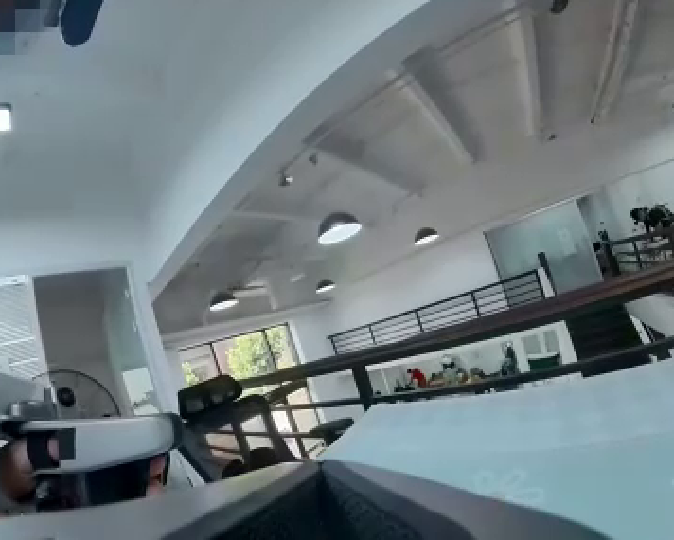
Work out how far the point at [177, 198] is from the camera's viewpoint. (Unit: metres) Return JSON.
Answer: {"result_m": 2.160}
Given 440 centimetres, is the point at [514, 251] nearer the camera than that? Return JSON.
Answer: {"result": false}
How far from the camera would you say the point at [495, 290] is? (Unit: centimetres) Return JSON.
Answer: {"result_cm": 621.6}
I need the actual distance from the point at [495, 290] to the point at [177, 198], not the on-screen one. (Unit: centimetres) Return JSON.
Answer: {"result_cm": 649.4}
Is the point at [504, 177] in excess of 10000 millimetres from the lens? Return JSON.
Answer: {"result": false}
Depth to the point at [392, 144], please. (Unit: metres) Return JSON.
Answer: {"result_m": 4.754}
